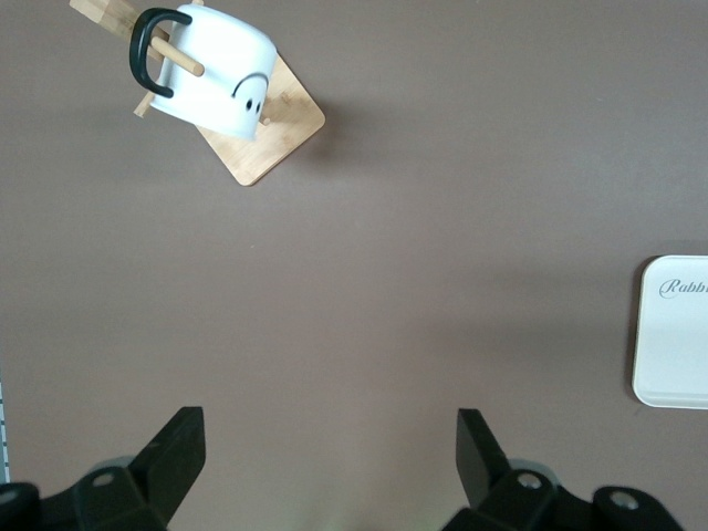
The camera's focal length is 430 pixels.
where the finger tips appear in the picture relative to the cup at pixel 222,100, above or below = Below
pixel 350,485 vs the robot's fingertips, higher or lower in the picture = Lower
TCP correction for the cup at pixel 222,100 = Left: 100 millimetres / up: 184 millimetres
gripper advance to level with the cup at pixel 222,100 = 201 millimetres
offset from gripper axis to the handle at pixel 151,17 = Left: 141 millimetres / up: 233 millimetres
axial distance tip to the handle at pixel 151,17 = 167 millimetres
